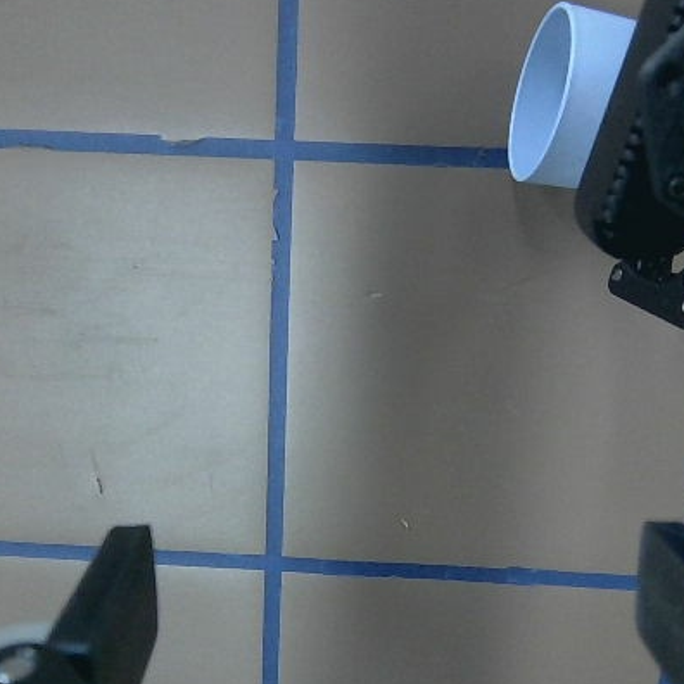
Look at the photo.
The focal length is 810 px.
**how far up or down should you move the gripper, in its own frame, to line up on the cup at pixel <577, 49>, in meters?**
Up by 0.120 meters.

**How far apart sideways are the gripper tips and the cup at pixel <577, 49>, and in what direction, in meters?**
Right by 0.081 meters.

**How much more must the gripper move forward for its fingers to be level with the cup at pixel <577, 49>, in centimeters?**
19.6 centimeters.

